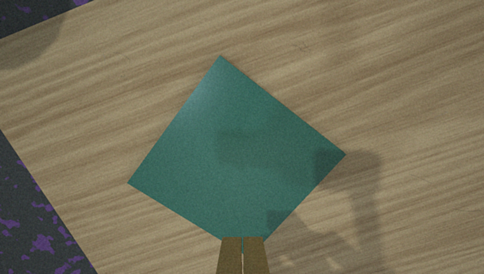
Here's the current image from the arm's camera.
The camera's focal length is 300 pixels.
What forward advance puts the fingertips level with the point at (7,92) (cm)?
7.4 cm
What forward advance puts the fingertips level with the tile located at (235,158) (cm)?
7.2 cm
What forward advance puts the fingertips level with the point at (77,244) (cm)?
7.2 cm
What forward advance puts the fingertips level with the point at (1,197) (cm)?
7.3 cm
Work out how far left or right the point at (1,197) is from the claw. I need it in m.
left: 0.154 m
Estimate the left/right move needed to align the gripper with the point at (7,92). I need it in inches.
left: 5.2 in
